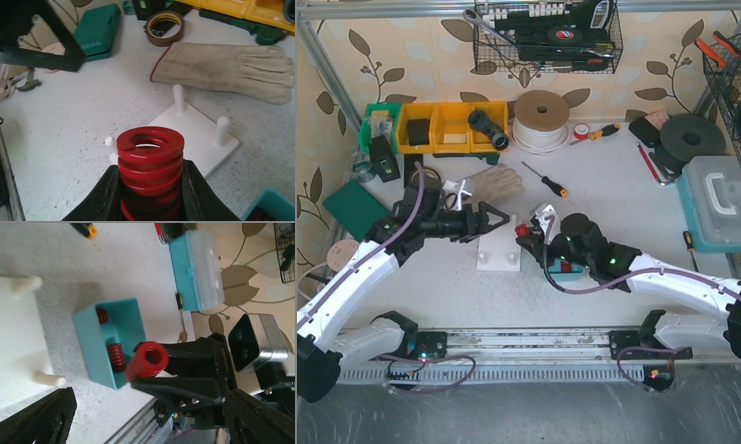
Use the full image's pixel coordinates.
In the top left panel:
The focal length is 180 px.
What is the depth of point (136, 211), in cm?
8.0
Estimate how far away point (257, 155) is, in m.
0.246
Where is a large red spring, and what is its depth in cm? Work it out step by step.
Pixel: (150, 161)
Edges: (120, 173), (181, 173)
Apparent size = 181 - 120 = 61 px
Actual size ≈ 2.7 cm
Depth = focal length * actual size / apparent size = 180 * 2.7 / 61 = 8.0 cm
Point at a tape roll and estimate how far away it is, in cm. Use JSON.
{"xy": [165, 27], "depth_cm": 45.9}
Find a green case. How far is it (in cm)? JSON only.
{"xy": [96, 25], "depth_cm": 48.2}
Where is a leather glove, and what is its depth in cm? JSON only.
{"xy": [230, 71], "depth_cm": 31.2}
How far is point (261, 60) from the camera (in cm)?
32.0
